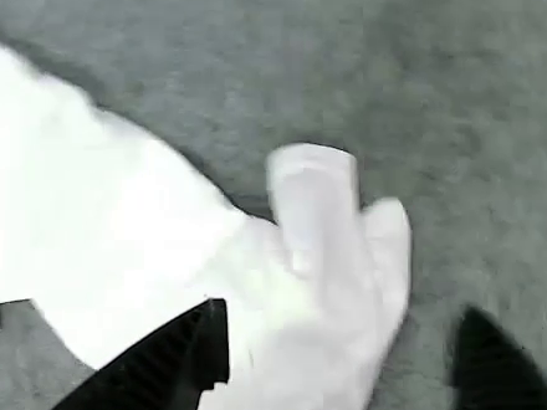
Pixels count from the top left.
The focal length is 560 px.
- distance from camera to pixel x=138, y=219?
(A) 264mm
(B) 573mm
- (A)
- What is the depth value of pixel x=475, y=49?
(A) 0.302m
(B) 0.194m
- (A)
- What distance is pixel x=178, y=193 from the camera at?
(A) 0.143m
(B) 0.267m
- (B)
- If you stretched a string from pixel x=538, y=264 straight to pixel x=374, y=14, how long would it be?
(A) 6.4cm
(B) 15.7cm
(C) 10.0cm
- (B)
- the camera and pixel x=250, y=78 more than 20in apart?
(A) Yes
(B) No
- (B)
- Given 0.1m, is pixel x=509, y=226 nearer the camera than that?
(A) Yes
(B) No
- (B)
